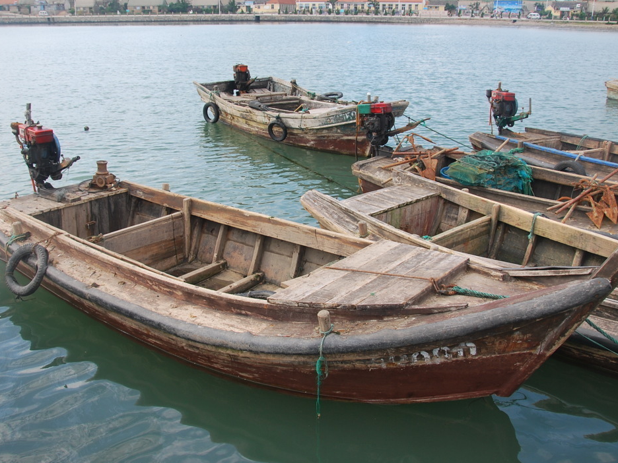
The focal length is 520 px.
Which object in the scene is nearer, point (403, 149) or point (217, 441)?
point (217, 441)

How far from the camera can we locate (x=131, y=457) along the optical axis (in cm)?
491

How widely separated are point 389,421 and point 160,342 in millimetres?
2604

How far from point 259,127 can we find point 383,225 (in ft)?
36.5

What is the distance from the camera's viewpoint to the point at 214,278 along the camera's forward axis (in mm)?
7411

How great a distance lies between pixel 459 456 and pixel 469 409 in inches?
23.1

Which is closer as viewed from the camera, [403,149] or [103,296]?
[103,296]

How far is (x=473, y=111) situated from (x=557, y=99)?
6328 millimetres

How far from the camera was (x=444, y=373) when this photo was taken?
4.41m

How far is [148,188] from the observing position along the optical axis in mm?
8243

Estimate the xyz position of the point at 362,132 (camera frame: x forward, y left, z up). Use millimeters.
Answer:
(14790, -1512, 2839)

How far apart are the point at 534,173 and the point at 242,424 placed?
7282mm

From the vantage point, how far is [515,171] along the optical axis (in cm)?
908

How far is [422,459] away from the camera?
4.84m

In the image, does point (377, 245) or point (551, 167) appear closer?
point (377, 245)

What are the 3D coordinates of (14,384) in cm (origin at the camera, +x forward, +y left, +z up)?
(592, 339, -175)

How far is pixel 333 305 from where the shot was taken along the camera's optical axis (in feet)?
14.9

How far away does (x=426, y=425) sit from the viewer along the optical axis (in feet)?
16.9

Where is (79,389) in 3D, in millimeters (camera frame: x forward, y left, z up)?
(5822, 2585, -1779)

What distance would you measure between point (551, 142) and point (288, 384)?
10.2 meters

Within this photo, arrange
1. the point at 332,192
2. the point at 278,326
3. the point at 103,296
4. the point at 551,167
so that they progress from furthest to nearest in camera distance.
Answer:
1. the point at 332,192
2. the point at 551,167
3. the point at 103,296
4. the point at 278,326

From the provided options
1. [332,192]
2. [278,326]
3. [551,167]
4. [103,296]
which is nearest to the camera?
[278,326]

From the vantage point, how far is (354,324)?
4.53 meters
